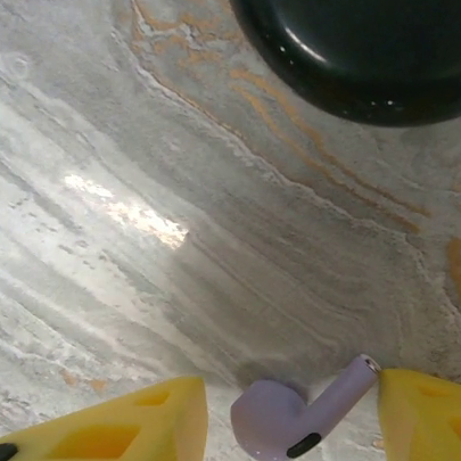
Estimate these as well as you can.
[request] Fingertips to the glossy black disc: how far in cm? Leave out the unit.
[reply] 7.3
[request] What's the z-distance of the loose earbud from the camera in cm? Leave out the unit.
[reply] 9.1
